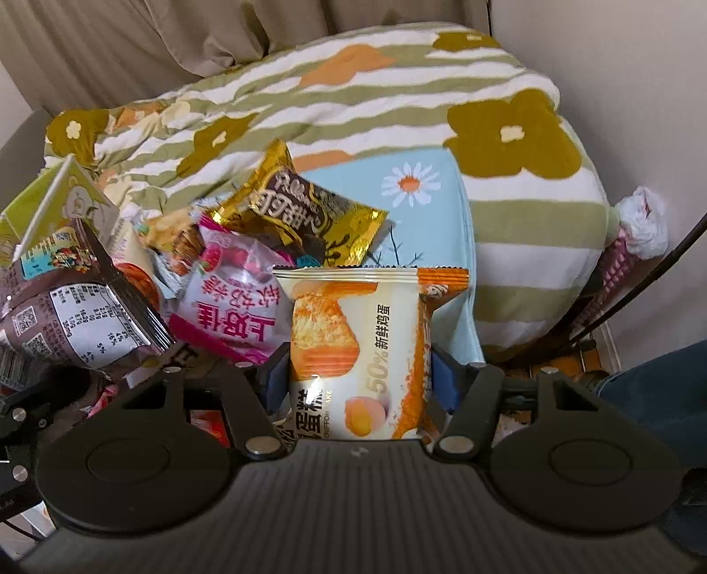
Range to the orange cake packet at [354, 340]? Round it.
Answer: about 11 centimeters
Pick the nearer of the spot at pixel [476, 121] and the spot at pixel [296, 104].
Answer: the spot at pixel [476, 121]
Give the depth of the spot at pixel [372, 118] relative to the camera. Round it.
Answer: about 65 centimeters
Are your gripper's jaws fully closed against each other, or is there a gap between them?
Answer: There is a gap between them, with a snack packet in it.
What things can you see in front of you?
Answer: Snack packets, a light blue item with a daisy, striped floral bedding, a curtain and a wall.
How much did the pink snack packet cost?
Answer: I can't tell what it cost from this photo.
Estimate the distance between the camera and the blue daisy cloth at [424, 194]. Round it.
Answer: about 27 centimeters
